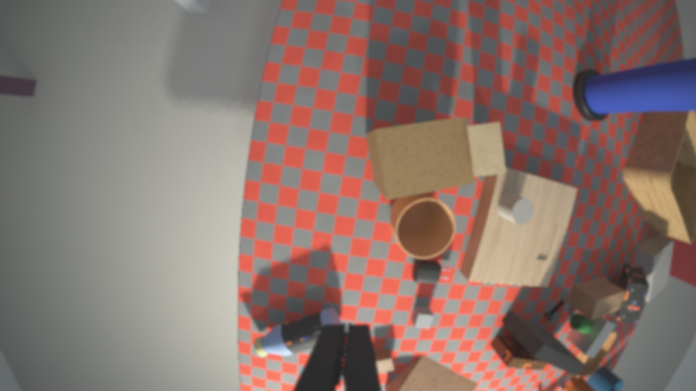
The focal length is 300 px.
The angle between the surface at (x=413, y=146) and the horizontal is 0 degrees.
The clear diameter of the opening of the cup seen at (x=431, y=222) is 64mm.
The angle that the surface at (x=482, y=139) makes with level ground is 28 degrees.
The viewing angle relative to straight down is 10 degrees.
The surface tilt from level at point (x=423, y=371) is 26 degrees.
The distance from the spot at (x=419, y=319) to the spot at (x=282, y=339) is 194mm.
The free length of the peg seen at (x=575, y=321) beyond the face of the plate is 46mm.
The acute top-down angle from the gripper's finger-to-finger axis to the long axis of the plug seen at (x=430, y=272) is 11 degrees.
